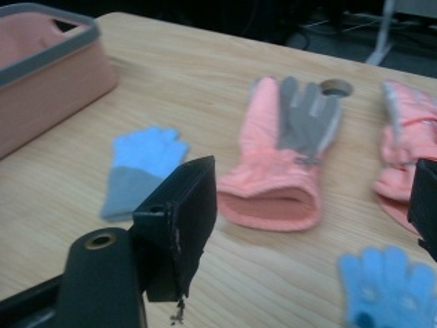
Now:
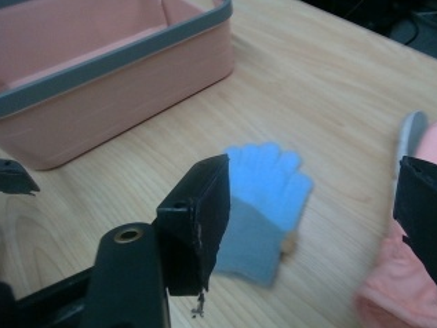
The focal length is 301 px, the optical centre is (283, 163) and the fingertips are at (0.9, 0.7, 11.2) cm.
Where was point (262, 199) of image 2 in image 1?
[146, 163]
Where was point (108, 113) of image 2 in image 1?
out of view
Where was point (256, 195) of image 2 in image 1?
[142, 161]
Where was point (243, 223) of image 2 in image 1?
[132, 182]
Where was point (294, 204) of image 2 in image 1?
[173, 161]
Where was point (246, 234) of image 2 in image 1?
[134, 187]
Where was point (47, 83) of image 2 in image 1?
out of view
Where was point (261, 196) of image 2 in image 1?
[145, 161]
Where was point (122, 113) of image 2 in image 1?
[14, 130]
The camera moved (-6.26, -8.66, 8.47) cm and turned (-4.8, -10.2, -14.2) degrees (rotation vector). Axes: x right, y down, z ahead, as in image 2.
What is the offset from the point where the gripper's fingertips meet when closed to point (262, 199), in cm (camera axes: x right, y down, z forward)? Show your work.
In image 1: (146, 163)
Lens distortion: small
With the camera's turn undone = (146, 163) rotated by (4.8, 10.2, 14.2) degrees = (212, 113)
Parallax in y = 113 - 199 = -86 px
Pixels from centre = 113 - 163 = -50 px
Depth = (focal length * move down - pixels from centre * move ahead) / parallax = (301 * (-8.66) - (-50) * 8.47) / (-86) = (-2606.66 - (-423.5)) / (-86) = -2183.16 / (-86) = 25.4 cm
Right of the camera = (x - centre x) * depth / focal length = (262 - 283) * 25.4 / 301 = -1.8 cm
Down from the camera = (y - centre y) * depth / focal length = (199 - 163) * 25.4 / 301 = 3.0 cm
Offset = (right, down, depth) - fingertips = (-1.8, 3.0, 25.4) - (0.9, 0.7, 11.2) = (-2.7, 2.3, 14.2) cm
If I closed now, would that point be between the fingertips? no
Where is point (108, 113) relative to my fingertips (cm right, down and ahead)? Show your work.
In image 1: out of view, so can't triangulate
Estimated depth ≈ 28.7 cm
Right of the camera ≈ -16.9 cm
Down from the camera ≈ -4.8 cm
Offset = (right, down, depth) - fingertips = (-16.9, -4.8, 28.7) - (0.9, 0.7, 11.2) = (-17.8, -5.5, 17.5) cm
If I closed now, would that point be between the fingertips? no
